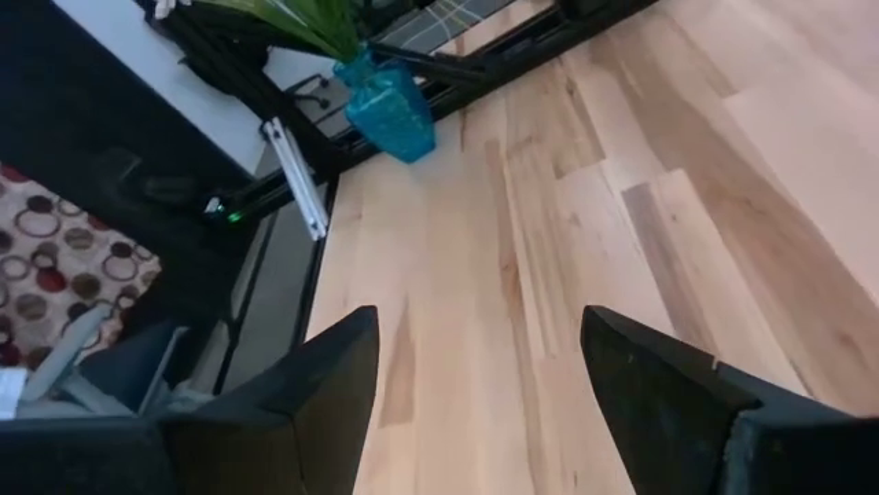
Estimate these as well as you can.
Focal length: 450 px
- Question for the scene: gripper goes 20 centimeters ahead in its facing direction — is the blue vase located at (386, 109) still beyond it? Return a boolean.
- true
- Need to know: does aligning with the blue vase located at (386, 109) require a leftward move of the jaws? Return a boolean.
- true
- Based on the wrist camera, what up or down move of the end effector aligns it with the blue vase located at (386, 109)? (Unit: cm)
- Looks like 3 centimeters up.
